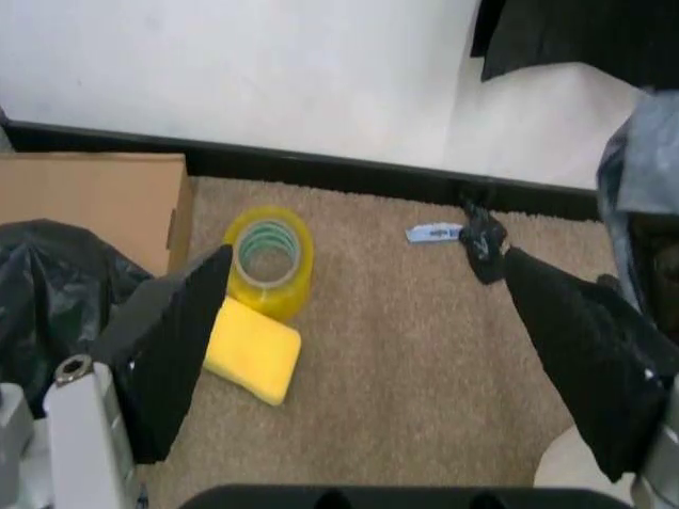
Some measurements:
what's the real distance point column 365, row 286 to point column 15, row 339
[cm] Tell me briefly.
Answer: Close to 37.7 centimetres.
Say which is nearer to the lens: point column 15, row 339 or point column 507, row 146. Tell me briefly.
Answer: Point column 15, row 339 is nearer the lens.
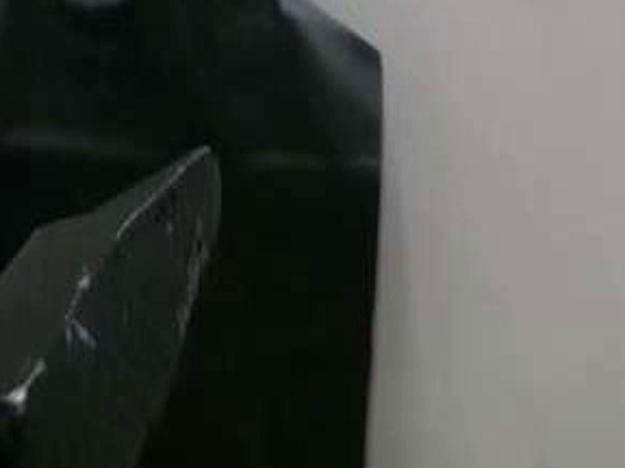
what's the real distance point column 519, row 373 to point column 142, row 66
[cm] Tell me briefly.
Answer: Close to 27.5 centimetres.
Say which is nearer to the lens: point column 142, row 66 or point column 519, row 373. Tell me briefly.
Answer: Point column 142, row 66 is nearer the lens.
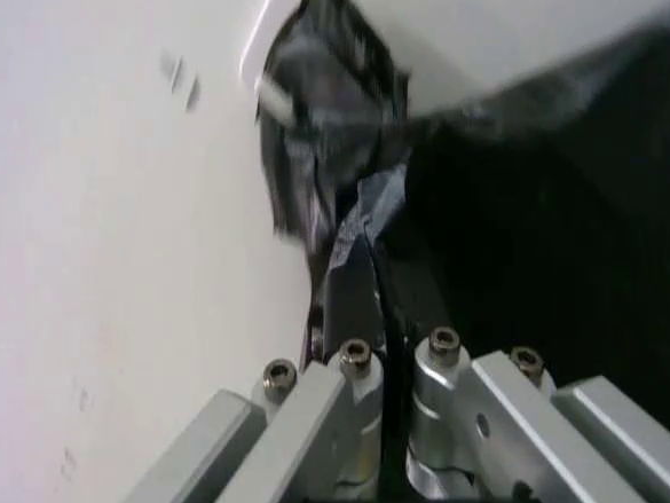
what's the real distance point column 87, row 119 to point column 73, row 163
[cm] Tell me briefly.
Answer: Close to 3.4 centimetres.
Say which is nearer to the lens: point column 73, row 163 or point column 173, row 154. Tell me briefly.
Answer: Point column 173, row 154 is nearer the lens.
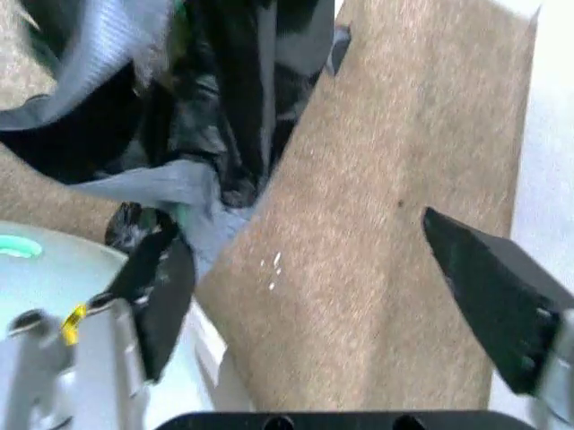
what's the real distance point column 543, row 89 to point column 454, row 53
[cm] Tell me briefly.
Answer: Close to 13.4 centimetres.
